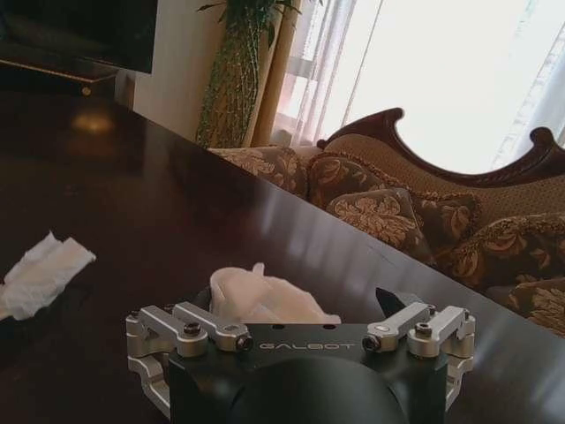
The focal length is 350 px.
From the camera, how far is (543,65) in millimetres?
1634

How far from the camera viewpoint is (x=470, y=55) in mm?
1797

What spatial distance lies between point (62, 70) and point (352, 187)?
5.832ft

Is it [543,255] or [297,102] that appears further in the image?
[297,102]

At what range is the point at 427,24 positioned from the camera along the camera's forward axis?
1894 millimetres

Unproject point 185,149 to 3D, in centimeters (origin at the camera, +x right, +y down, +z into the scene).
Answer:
(-15.2, -10.5, 56.4)

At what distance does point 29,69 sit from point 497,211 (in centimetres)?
239.8

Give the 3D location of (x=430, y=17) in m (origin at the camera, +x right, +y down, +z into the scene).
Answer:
(0.831, -1.083, 1.882)

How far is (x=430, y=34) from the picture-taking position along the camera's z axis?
74.66 inches

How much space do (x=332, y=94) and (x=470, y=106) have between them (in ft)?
2.827

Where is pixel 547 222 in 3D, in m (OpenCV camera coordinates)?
(0.834, 0.025, 1.063)

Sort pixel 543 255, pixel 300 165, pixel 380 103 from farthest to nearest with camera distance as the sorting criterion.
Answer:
pixel 380 103 > pixel 300 165 > pixel 543 255

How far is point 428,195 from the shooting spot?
4.309ft

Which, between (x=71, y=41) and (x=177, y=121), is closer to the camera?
(x=71, y=41)

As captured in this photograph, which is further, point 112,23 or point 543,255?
point 112,23

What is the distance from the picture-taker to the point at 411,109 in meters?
2.015

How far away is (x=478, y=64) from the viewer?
1.785 metres

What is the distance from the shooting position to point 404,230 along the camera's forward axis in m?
1.150

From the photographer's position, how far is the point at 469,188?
4.440 ft

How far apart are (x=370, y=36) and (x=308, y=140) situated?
771 millimetres

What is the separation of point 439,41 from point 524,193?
106.7 centimetres

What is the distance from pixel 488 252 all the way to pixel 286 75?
1934 mm

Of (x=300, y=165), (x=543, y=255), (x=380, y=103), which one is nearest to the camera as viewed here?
(x=543, y=255)
